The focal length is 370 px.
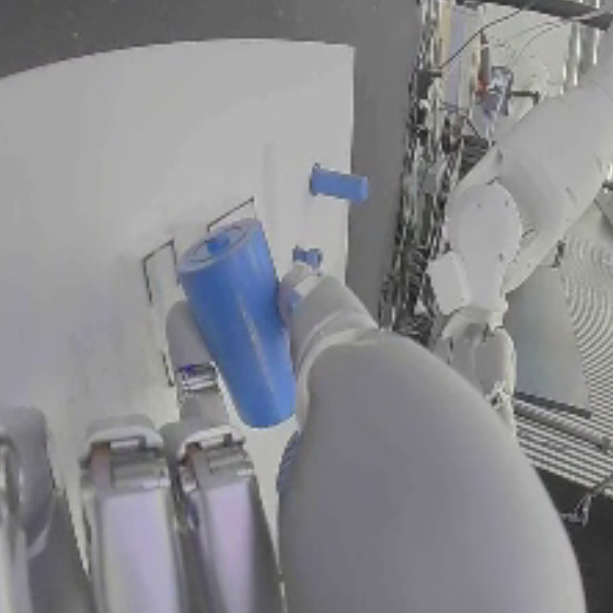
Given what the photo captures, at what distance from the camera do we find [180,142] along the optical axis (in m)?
0.17

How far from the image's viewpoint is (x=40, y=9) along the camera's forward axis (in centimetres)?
9.5

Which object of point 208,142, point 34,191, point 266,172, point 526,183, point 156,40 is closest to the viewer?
point 34,191

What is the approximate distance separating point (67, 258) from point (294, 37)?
0.20 meters

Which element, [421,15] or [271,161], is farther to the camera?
[421,15]

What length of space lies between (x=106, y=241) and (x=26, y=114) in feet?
0.17

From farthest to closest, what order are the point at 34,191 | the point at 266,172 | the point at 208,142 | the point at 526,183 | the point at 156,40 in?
the point at 526,183
the point at 266,172
the point at 208,142
the point at 156,40
the point at 34,191

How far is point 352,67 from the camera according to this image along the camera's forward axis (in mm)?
334

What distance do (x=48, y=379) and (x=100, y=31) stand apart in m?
0.11

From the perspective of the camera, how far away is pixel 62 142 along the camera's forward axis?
4.42 inches

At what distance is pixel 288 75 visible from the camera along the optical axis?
238mm

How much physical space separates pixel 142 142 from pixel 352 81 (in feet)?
0.83

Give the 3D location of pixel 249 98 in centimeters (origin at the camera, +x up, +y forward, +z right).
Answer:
(9.7, 20.5, -3.2)

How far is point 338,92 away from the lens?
31.6 centimetres

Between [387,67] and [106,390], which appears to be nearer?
[106,390]

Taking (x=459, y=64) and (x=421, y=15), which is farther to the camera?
(x=459, y=64)

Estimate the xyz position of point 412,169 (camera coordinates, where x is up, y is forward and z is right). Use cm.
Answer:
(20.3, 65.6, 19.2)

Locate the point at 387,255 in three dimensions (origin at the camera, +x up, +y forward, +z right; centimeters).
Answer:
(7.2, 63.8, 14.0)

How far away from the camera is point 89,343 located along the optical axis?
13.6 centimetres

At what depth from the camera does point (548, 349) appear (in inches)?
29.70

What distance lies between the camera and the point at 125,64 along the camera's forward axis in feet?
0.43

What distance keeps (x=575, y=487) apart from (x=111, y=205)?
144.1 cm

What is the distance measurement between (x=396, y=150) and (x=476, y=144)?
2.191 ft
